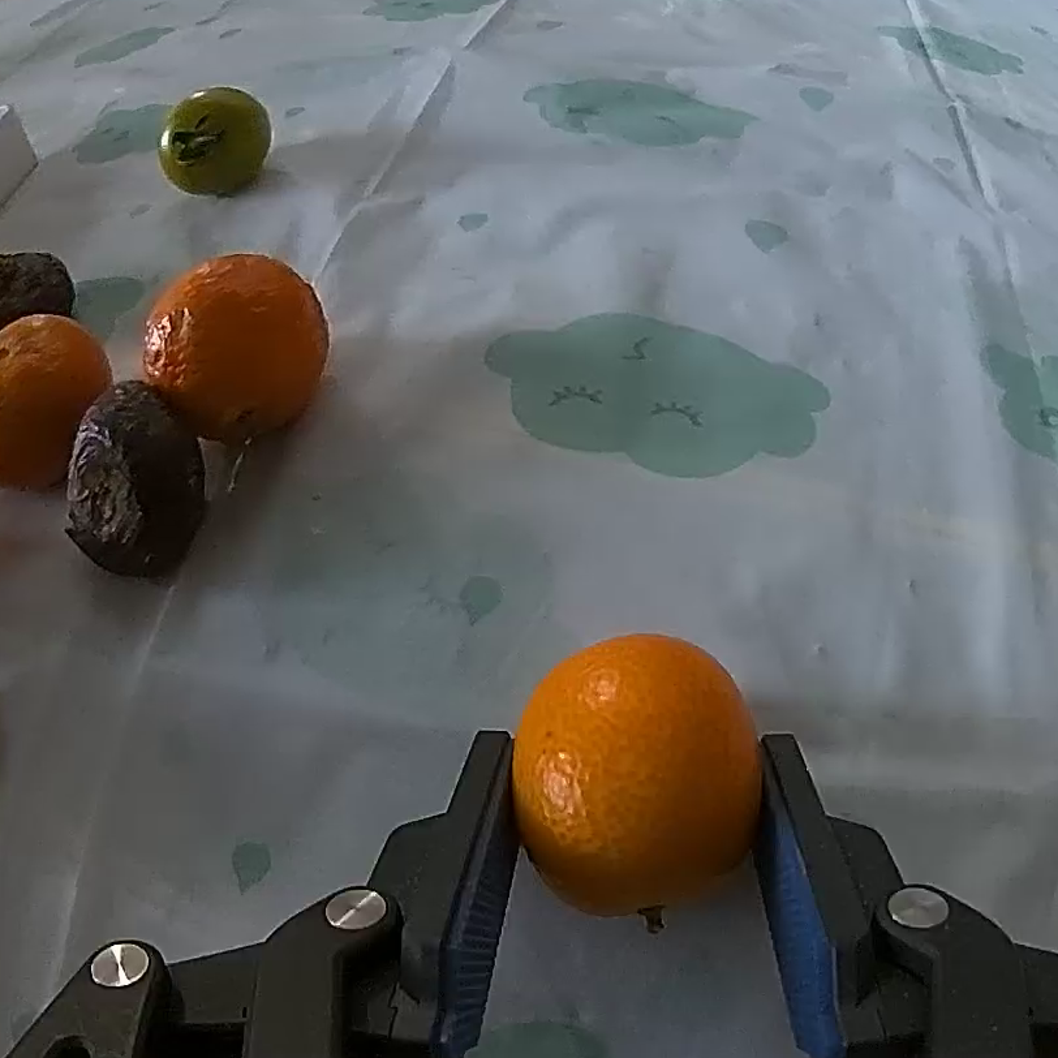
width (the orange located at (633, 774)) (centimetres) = 3.3
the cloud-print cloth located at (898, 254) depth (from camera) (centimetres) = 19.6
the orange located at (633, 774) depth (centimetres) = 9.5
